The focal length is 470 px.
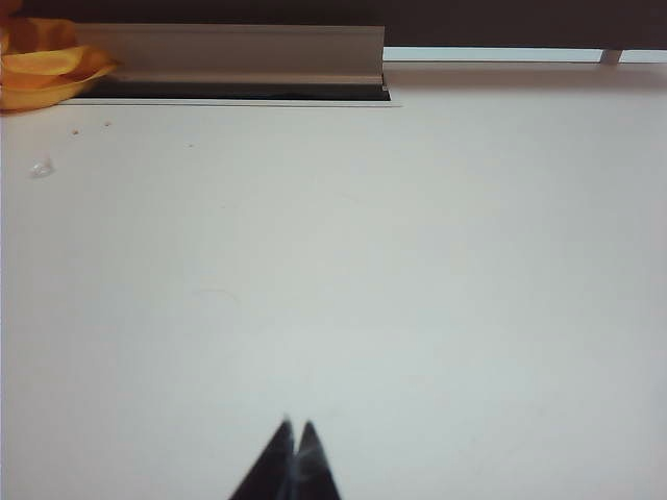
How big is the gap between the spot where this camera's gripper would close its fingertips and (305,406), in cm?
14.0

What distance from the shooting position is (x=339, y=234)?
33.8 cm

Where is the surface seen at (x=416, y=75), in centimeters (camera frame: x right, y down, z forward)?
(9.4, -22.5, 60.6)

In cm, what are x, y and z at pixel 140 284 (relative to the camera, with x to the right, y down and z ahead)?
(-12.5, 2.1, 29.4)

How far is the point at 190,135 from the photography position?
18.03 inches

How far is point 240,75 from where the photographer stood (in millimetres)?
597

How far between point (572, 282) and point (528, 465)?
0.136m

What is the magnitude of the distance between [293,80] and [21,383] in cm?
45.9

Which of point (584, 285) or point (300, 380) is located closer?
point (300, 380)

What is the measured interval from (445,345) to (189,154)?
0.293m

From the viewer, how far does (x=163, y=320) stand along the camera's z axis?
271 millimetres

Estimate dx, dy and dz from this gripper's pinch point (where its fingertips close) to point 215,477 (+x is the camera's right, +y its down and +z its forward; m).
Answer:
(-0.045, 0.058, 0.107)

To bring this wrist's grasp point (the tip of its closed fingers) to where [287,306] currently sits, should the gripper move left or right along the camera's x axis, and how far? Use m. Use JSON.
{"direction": "left", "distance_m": 0.024}

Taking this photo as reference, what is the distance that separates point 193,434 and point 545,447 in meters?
0.160

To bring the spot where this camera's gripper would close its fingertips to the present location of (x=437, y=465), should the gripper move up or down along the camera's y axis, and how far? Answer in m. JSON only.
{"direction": "down", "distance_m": 0.056}

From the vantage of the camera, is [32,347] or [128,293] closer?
[32,347]

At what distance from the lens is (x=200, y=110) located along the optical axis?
0.507 metres

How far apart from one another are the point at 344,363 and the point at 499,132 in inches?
12.87

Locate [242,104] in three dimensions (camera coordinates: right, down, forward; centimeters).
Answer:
(-11.0, -16.2, 52.3)

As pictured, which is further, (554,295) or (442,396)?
(554,295)

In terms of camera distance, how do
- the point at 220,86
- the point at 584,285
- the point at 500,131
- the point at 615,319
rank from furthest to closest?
the point at 220,86, the point at 500,131, the point at 584,285, the point at 615,319

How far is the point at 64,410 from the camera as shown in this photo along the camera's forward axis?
22.5 centimetres

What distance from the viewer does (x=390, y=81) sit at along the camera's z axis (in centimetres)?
58.7

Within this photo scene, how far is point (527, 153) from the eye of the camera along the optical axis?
17.29 inches

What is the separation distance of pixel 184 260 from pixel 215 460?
0.144 metres

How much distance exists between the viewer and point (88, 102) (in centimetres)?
51.7

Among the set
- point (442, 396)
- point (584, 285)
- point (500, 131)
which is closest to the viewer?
point (442, 396)
